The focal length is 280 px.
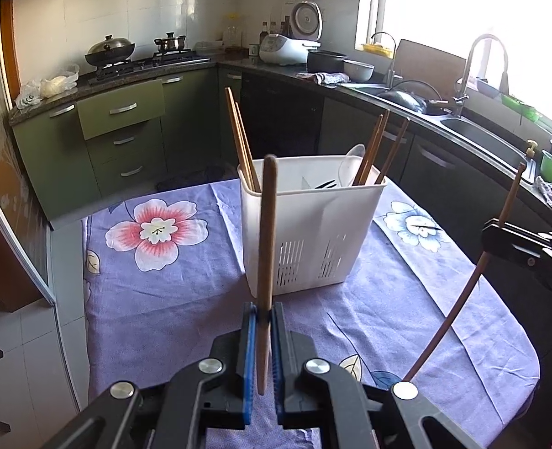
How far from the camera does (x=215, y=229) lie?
17.08 inches

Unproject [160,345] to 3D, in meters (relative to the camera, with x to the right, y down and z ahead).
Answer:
(-0.131, 0.136, 0.277)

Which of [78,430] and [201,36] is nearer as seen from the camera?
[78,430]

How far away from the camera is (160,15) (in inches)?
59.47

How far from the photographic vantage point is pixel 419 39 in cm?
112.8

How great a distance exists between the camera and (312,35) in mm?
1376

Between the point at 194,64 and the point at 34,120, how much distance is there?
3.192 feet

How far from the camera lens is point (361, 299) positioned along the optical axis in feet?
1.145

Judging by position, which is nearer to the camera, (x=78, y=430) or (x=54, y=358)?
(x=78, y=430)

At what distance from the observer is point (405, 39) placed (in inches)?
44.05

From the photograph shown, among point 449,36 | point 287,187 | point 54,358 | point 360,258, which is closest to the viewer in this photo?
point 287,187

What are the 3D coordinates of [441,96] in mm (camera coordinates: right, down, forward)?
(764, -598, 1030)

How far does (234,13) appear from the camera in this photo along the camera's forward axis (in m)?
1.809

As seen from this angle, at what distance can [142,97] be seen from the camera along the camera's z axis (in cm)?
127.7

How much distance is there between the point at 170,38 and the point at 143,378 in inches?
75.37

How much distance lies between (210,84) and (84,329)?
152.6 centimetres

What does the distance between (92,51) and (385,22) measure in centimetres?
171.5

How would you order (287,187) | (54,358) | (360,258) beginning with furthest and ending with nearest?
1. (54,358)
2. (360,258)
3. (287,187)

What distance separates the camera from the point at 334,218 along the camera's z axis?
0.905ft

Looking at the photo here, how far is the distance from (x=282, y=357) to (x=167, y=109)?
5.640 feet

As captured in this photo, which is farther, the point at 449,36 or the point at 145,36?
the point at 145,36

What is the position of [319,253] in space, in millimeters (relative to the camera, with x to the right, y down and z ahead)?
(48, 32, 308)

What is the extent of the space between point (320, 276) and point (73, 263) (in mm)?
1471
